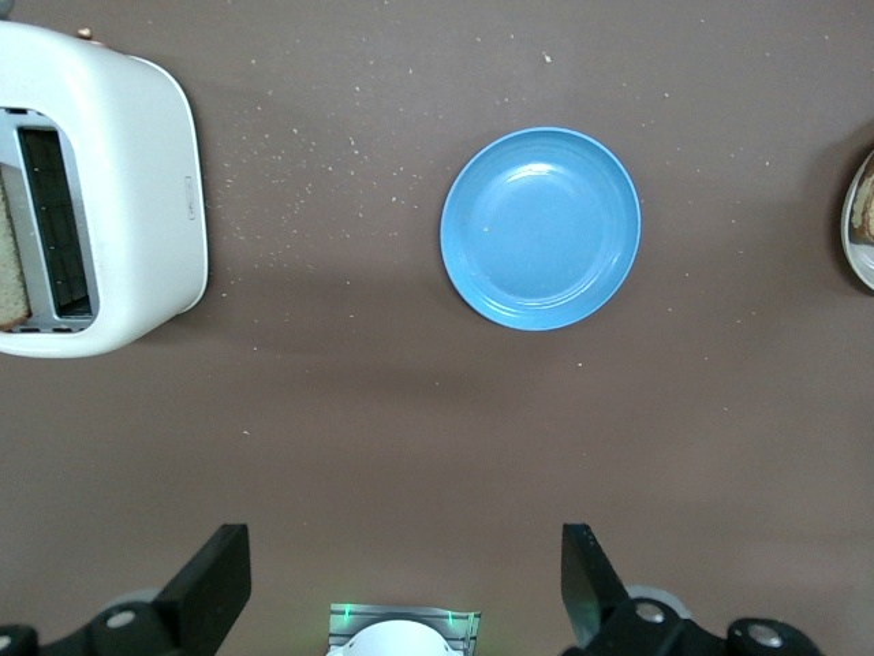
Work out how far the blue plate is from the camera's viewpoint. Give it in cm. 52.9 centimeters
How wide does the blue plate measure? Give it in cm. 19.6 centimeters
